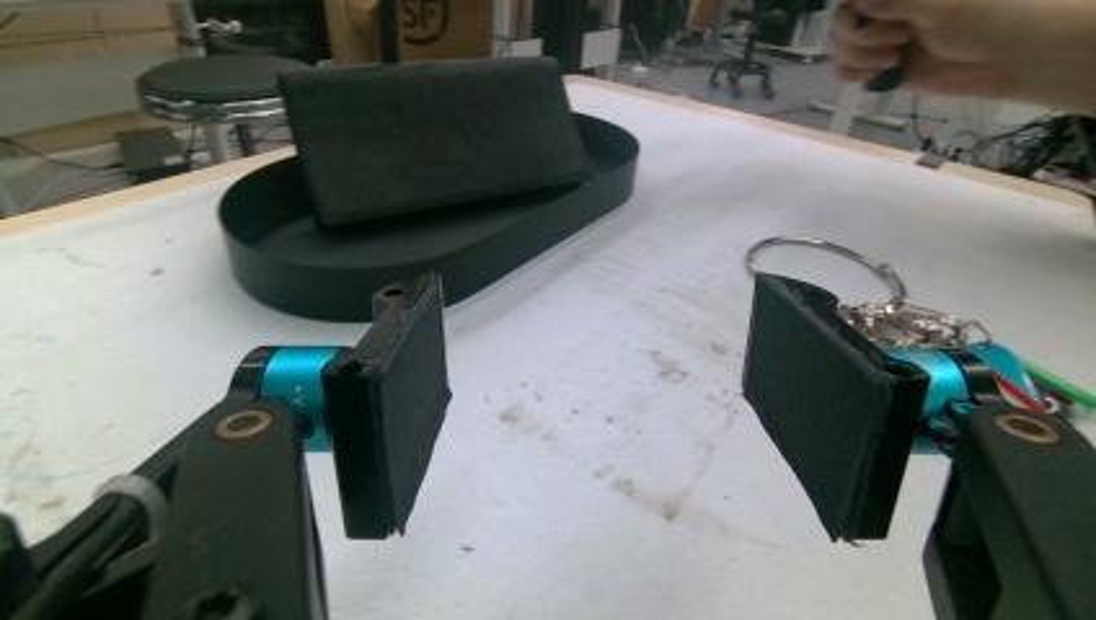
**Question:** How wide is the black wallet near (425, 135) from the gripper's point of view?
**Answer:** 9.3 cm

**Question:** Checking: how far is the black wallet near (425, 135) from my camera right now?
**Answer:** 34.5 cm

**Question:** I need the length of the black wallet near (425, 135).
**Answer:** 18.0 cm

